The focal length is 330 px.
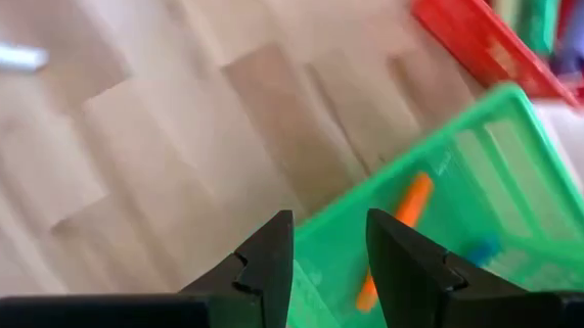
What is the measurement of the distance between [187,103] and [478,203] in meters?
0.191

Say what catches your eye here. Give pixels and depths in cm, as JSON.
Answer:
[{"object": "green tray", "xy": [480, 217], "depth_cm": 21.3}, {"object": "orange marker", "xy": [413, 200], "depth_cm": 20.4}]

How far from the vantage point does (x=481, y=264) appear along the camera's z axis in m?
0.210

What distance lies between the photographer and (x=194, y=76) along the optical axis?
0.190m

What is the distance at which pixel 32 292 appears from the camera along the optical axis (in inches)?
6.99

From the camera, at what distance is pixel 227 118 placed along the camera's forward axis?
0.632 feet

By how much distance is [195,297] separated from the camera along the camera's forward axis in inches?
1.44

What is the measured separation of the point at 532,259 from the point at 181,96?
0.227 metres

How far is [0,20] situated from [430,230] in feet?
0.882

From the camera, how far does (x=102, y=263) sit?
183 mm

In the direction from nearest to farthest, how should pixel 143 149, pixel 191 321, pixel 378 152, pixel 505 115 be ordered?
pixel 191 321, pixel 505 115, pixel 143 149, pixel 378 152

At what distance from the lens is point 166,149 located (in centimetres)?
18.8

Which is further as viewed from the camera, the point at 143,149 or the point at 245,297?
the point at 143,149

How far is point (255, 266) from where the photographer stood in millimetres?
69

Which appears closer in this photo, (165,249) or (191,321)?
(191,321)

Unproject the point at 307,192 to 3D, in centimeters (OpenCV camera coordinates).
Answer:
(0.9, 1.7, 20.0)

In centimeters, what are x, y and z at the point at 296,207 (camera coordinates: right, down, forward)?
(0.3, 2.6, 19.9)

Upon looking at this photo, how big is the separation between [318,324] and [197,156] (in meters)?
0.123
